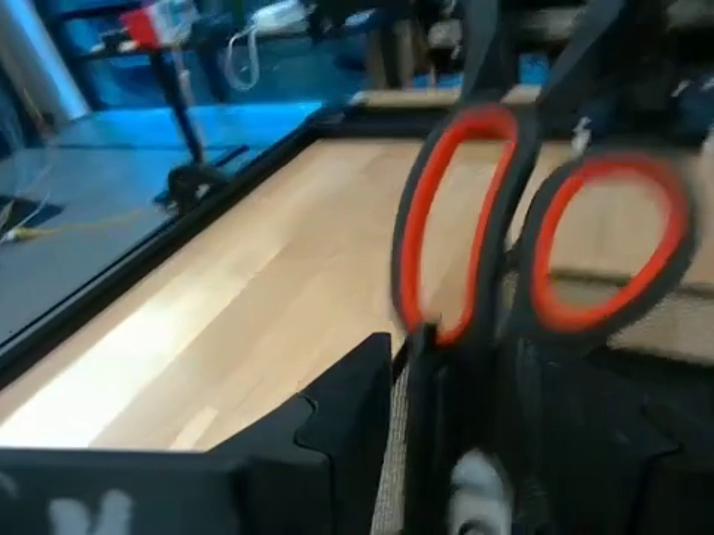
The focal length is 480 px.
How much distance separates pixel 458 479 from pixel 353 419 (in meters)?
0.066

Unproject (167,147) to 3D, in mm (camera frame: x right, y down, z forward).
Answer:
(-1312, -835, 3472)

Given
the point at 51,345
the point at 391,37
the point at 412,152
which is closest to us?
the point at 51,345

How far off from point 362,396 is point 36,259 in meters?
2.803

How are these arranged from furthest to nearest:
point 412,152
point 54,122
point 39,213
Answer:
point 54,122
point 39,213
point 412,152

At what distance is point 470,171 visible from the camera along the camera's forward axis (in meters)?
0.444

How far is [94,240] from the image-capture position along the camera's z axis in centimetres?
247.5

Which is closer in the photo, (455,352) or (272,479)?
(272,479)

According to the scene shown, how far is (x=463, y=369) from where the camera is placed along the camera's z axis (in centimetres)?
12.2

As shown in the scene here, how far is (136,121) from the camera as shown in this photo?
420.0 cm

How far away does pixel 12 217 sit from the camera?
114.69 inches

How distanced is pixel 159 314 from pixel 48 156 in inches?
164.42

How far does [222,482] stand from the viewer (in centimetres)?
3.6

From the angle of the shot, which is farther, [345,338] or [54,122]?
[54,122]

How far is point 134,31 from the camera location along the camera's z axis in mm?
2109

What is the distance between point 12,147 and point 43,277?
85.90 inches

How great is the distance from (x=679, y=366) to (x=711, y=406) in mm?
24

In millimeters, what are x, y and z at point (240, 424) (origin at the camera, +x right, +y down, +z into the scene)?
(-60, 82, 256)

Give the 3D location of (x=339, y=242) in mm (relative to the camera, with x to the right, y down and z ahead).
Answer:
(-13, -19, 385)

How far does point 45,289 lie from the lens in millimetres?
2171

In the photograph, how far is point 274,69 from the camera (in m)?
3.370

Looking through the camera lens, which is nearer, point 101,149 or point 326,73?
point 326,73

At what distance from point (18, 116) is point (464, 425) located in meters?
4.705
